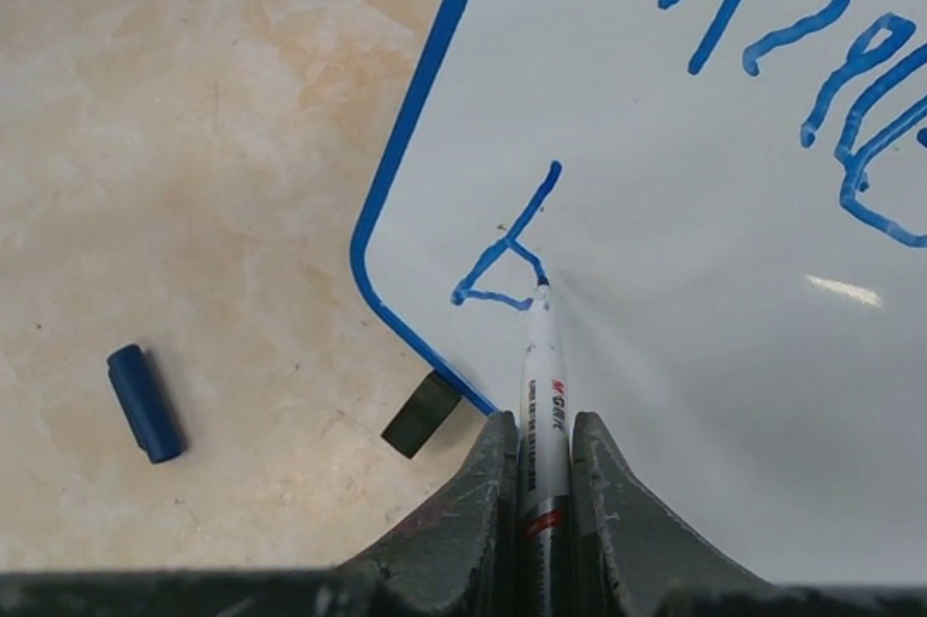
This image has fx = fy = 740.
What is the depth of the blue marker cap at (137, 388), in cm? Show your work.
True span ≈ 4.2 cm
Opposite edges: (120, 349), (169, 458)
Span in pixels = √((169 − 120)² + (458 − 349)²) = 120 px
Depth = focal length × true span / span in pixels = 740 × 4.2 / 120 = 25.9 cm
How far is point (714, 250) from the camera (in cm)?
17.6
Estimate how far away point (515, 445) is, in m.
0.117
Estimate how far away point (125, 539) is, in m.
0.257
